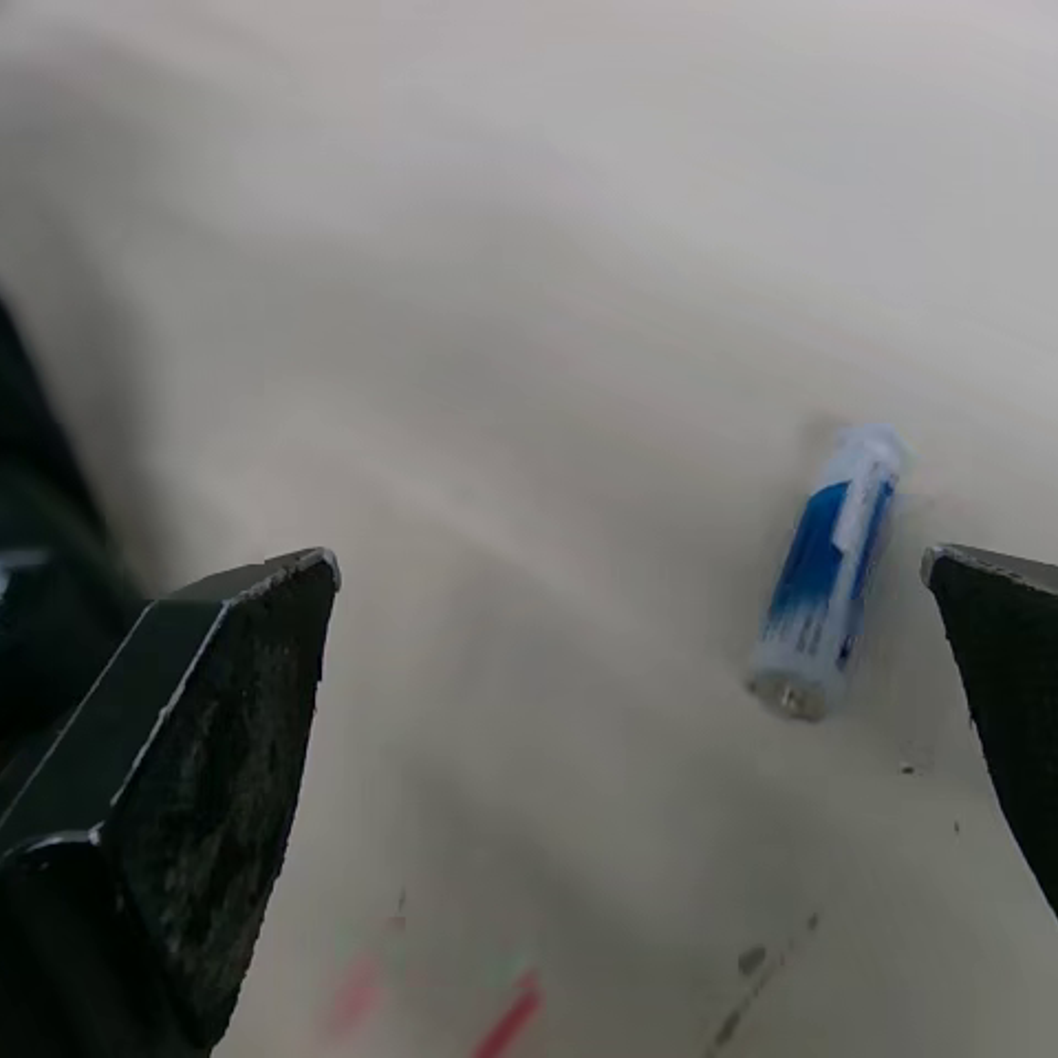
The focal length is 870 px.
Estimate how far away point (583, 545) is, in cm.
14.5
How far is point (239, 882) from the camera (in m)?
0.07
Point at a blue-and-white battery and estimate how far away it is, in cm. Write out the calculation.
Position in the image: (803, 649)
Opposite edges: (788, 557), (869, 579)
Apparent size = √((869 - 788)² + (579 - 557)²) = 84 px
Actual size ≈ 1.2 cm
Depth = focal length · actual size / apparent size = 870 · 1.2 / 84 = 12.4 cm
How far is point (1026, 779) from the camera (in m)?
0.08
